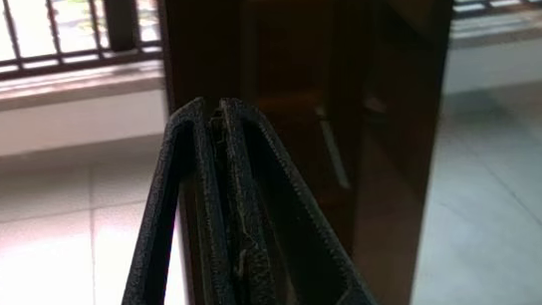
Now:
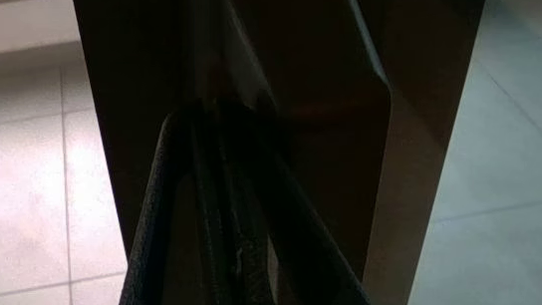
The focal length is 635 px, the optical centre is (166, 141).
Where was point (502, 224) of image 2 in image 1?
out of view
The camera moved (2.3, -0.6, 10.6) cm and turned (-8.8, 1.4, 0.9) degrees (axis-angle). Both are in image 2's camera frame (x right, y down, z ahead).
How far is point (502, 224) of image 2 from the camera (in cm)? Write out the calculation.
Same point in image 1: out of view, so can't triangulate
Depth ≈ 134.3 cm
